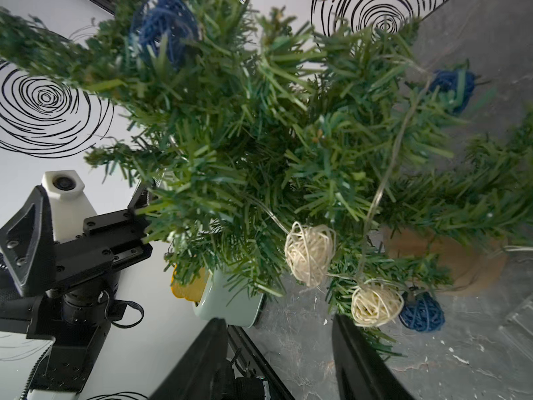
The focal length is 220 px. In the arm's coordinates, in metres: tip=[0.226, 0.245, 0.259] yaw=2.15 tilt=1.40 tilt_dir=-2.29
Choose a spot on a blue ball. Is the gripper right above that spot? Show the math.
Blue ball: pixel (421, 315)
Going straight down, the gripper lands at: (528, 385)
Offset right in the image ≈ 0.003 m
Offset up in the image ≈ 0.024 m
Image right, in the arm's axes = (cos(yaw), sin(yaw)) = (cos(2.15), sin(2.15)) = (-0.547, 0.837)
Image up, in the arm's axes = (-sin(yaw), cos(yaw)) = (-0.837, -0.547)
Move = offset right × image right + offset up × image up = 0.003 × (-0.547, 0.837) + 0.024 × (-0.837, -0.547) = (-0.022, -0.011) m
Target = tip + move = (0.226, 0.245) + (-0.022, -0.011) = (0.204, 0.234) m
Distance to move = √((-0.022)² + (-0.011)²) = 0.025 m
Lined up (within 0.02 m)? 0.025 ≥ 0.02, so no
